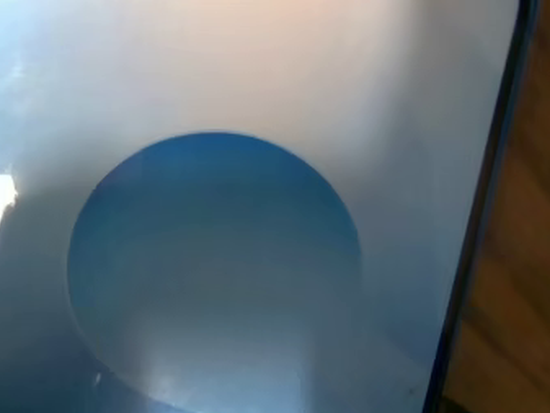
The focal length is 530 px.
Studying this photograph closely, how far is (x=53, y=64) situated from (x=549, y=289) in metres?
0.086

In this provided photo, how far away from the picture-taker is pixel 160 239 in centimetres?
7.3

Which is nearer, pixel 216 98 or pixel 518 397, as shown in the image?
pixel 216 98

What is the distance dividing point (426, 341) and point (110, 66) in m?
0.060

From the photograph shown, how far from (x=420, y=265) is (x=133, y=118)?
0.046 metres

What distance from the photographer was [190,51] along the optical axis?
0.223ft

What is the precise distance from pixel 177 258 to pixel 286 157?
0.81 inches

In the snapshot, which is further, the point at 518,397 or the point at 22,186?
the point at 518,397

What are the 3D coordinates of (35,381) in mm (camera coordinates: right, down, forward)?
(-37, 27, 76)

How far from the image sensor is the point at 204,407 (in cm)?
7.9

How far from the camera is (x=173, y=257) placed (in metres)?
0.074

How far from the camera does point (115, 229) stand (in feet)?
0.236

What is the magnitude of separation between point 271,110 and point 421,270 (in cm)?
3.2

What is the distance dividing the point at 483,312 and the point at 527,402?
0.021 metres

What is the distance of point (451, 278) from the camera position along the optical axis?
0.081 m

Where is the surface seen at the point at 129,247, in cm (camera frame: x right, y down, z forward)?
(-2.1, 0.6, 7.3)

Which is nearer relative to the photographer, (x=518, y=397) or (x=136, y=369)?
(x=136, y=369)

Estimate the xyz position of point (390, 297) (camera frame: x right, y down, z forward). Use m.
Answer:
(0.017, 0.013, 0.080)

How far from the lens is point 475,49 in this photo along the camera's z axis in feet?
0.241

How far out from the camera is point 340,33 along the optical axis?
2.76 inches

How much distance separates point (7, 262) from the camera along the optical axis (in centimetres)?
7.2
